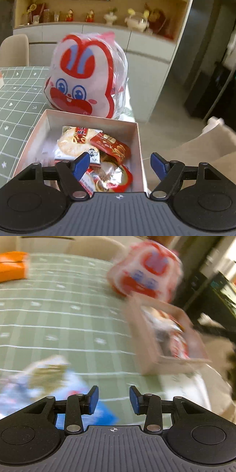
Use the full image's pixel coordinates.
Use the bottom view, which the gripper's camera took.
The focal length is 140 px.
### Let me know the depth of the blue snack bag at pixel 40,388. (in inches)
around 6 inches

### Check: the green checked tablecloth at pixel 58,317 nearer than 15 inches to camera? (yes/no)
yes

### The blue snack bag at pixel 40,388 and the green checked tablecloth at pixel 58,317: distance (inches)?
around 7 inches

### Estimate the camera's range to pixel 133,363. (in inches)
around 11 inches

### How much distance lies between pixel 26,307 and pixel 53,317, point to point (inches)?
around 3 inches

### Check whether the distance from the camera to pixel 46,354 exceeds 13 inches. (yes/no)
no

